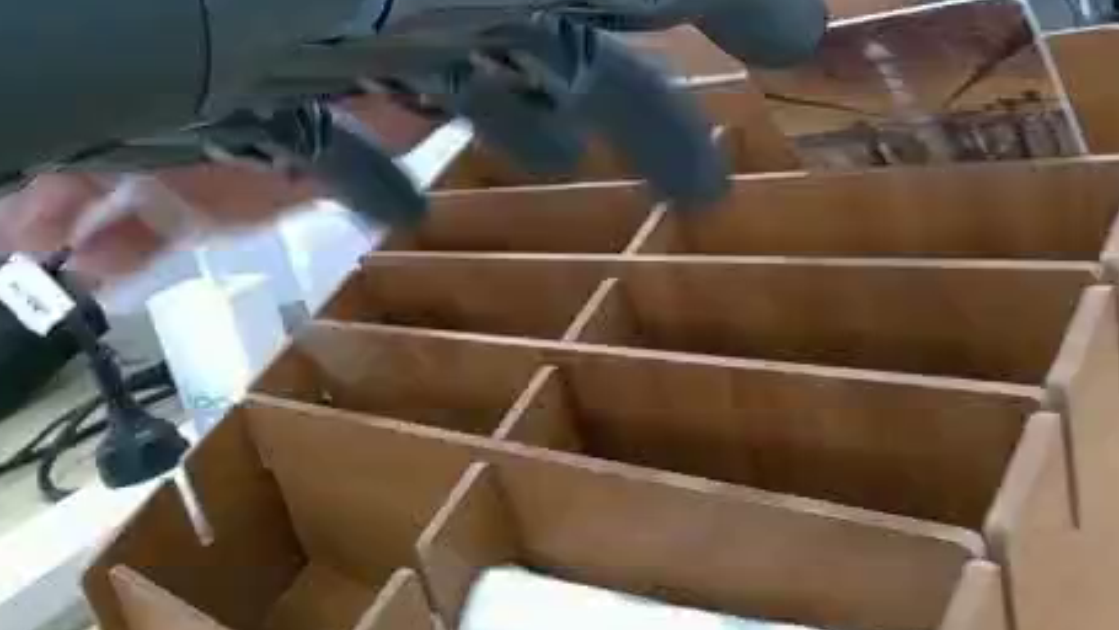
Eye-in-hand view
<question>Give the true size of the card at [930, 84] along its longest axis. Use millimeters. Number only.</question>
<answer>52</answer>
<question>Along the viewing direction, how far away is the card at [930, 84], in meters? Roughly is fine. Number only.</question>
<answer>0.18</answer>
